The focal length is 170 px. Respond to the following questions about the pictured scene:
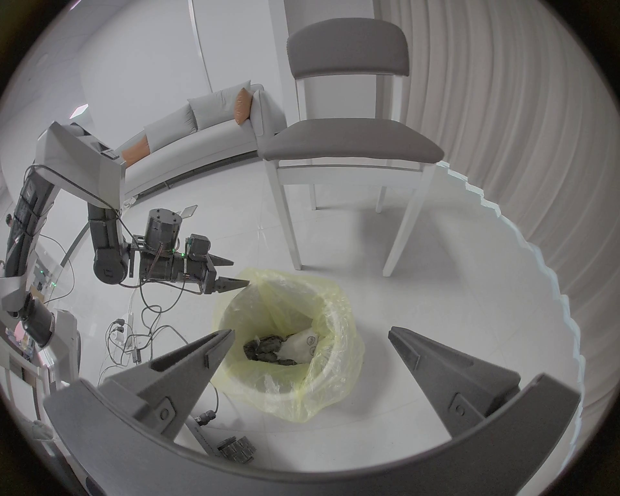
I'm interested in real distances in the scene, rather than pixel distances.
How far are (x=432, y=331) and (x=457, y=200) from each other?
0.890 m

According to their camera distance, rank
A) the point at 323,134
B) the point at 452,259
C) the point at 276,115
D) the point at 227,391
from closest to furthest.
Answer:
the point at 227,391
the point at 323,134
the point at 452,259
the point at 276,115

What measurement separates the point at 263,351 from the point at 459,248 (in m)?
0.861

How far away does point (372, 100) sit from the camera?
67.12 inches

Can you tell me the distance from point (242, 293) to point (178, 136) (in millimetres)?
2216

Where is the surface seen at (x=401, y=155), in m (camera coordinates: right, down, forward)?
(0.166, -0.167, 0.255)

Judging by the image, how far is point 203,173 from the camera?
155.2 cm

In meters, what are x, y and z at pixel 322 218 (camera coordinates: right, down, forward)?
(0.063, -0.145, 0.814)

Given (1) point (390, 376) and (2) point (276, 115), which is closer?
(1) point (390, 376)

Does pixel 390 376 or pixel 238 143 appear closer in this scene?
pixel 390 376

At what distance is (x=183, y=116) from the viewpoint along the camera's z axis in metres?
1.290

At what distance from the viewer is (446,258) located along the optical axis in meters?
0.579

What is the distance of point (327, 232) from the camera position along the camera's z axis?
2.461 feet

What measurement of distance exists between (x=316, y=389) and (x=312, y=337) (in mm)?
195

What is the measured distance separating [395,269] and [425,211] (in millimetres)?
454

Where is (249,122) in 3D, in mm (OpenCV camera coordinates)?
(-516, -1075, 1181)

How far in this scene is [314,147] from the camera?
281mm

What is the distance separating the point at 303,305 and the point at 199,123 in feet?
7.351

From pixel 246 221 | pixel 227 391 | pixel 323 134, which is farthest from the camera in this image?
pixel 246 221

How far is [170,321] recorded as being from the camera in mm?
535

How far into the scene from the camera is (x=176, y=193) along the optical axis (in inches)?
52.77

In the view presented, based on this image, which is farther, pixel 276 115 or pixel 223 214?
pixel 276 115

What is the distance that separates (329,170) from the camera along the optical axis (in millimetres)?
330
